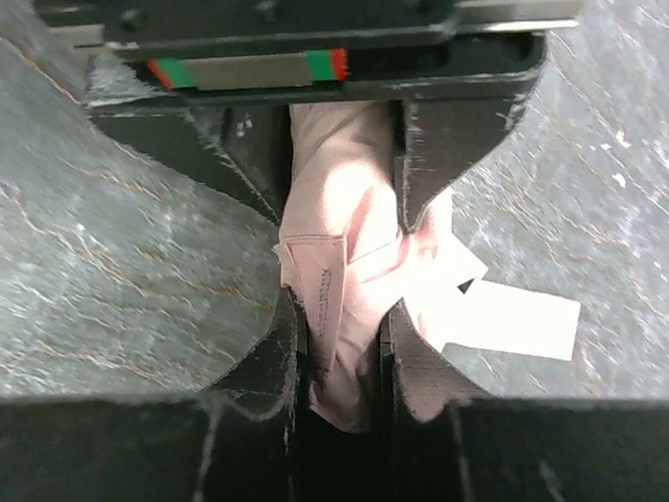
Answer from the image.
[INFO] distance from camera to the point at x=538, y=263: 0.231 meters.
[INFO] closest between the point at x=296, y=151 and the point at x=167, y=79: The point at x=167, y=79.
[INFO] farther-by the point at x=522, y=184 vs the point at x=29, y=35: 0.097 meters.
[INFO] far object the point at x=592, y=274 vs the point at x=229, y=137: The point at x=592, y=274.
